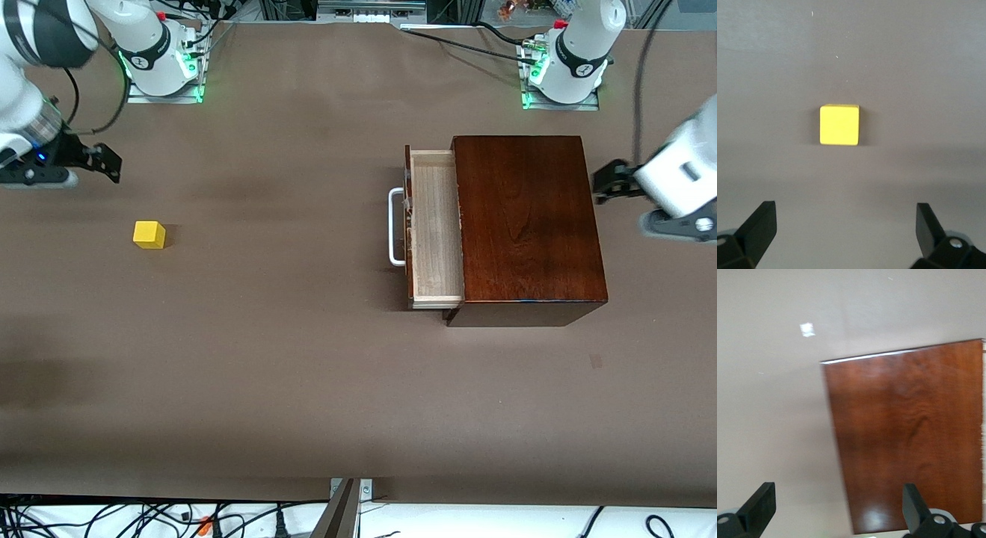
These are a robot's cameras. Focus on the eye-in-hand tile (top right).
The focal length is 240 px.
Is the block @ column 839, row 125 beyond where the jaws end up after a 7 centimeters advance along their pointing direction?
Yes.
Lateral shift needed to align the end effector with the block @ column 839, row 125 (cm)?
Left: 1.9 centimeters.
